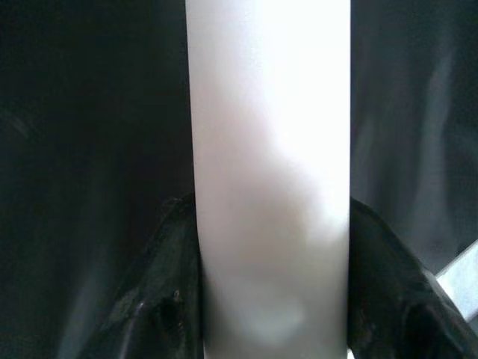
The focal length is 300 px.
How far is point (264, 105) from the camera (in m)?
0.06
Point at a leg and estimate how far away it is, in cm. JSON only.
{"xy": [268, 149], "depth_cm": 6.1}
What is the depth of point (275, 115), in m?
0.06
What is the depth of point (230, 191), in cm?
6.3
